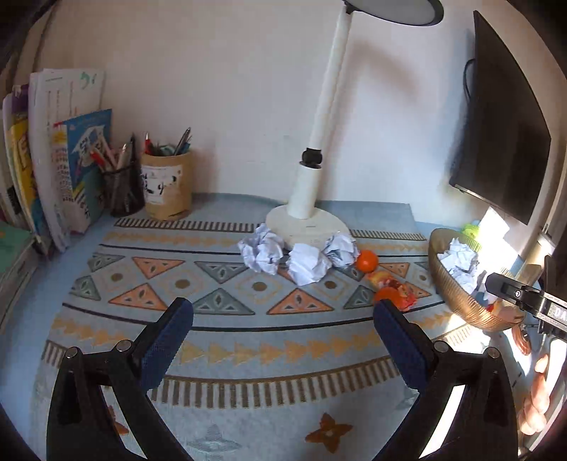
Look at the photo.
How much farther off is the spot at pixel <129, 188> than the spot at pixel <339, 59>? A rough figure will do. 0.09 m
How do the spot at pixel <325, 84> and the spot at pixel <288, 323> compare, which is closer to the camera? The spot at pixel <288, 323>
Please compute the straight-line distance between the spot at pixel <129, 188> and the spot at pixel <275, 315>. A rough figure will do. 0.36 m
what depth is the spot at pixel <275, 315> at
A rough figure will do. 0.24 m
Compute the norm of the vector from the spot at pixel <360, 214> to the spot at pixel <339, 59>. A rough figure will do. 0.34 m
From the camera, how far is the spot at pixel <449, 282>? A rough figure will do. 0.24 m
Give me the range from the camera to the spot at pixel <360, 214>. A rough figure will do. 0.49 m
